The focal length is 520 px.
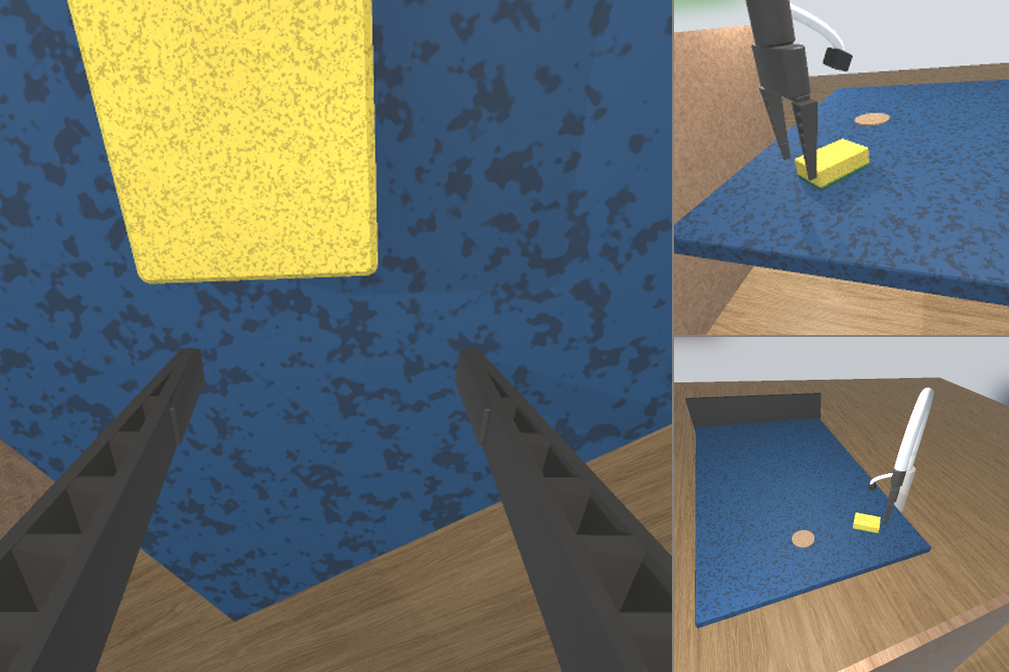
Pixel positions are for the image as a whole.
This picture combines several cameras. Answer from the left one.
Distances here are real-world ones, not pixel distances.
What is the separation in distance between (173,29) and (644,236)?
15.5 cm

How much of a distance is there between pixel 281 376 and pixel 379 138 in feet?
0.32

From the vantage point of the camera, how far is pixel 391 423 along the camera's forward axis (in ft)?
0.70

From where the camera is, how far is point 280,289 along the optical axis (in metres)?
0.19

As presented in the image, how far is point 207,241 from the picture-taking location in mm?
144

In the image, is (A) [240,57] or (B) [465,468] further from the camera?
(B) [465,468]

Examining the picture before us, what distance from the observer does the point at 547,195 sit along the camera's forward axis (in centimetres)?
16.8

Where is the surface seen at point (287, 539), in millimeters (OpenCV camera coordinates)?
(-24, 100, 252)

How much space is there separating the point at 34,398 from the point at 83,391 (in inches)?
0.91

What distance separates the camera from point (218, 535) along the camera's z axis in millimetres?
253

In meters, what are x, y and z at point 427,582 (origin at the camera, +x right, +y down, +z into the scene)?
(0.210, 0.566, 1.183)

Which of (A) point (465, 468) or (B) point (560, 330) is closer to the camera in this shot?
(B) point (560, 330)

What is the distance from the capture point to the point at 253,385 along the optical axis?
21.0 cm

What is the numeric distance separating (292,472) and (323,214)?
0.13 m

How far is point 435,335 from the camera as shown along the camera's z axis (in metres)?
0.19

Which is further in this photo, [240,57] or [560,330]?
[560,330]

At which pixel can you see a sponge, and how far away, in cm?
(236, 133), 13.0 cm

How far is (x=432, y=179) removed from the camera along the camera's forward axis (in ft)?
0.55
